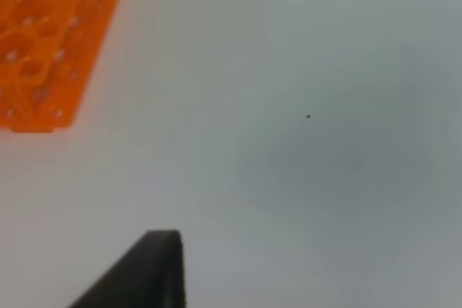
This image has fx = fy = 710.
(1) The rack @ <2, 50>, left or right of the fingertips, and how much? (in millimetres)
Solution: 187 millimetres left
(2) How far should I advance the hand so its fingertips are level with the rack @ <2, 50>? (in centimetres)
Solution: roughly 34.1 centimetres
